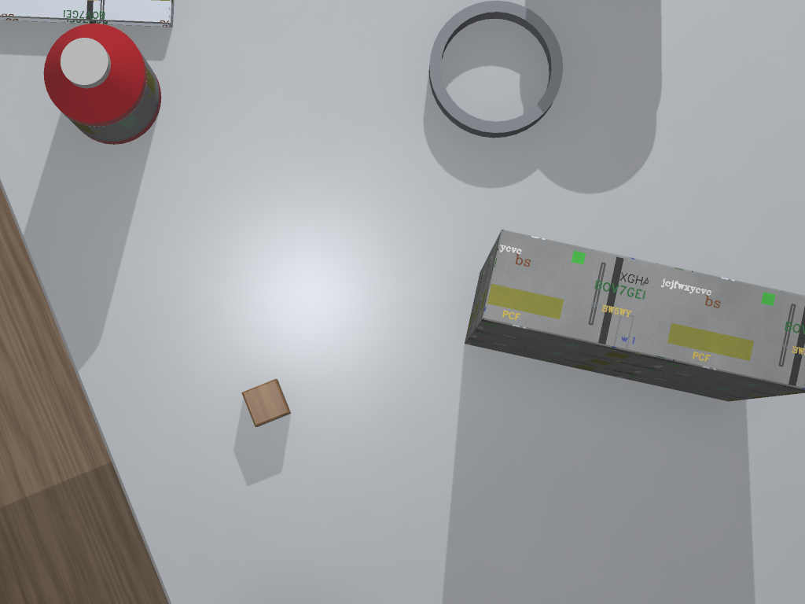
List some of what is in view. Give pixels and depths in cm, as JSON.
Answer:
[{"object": "bottle", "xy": [102, 83], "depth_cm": 135.6}, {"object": "box", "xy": [638, 320], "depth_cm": 116.7}]

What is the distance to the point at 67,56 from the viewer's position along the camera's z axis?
1.339m

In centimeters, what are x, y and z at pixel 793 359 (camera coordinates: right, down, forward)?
(21.4, 3.2, 116.6)

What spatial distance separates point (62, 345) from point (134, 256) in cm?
93.7

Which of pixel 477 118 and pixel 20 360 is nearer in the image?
pixel 477 118

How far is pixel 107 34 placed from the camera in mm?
1374

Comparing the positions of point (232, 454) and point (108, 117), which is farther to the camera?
point (232, 454)

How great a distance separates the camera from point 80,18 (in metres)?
1.468

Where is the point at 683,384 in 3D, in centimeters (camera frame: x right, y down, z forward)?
(18.3, 5.4, 138.5)

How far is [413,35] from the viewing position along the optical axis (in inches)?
58.50

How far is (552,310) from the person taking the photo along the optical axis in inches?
45.95

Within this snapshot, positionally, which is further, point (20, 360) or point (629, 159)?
point (20, 360)

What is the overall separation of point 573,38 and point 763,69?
0.441 ft

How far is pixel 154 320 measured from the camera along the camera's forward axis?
1.473 m

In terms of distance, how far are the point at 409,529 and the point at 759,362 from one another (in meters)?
0.375

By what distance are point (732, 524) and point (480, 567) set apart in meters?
0.176

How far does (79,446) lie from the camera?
93.74 inches

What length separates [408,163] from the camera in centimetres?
148.0
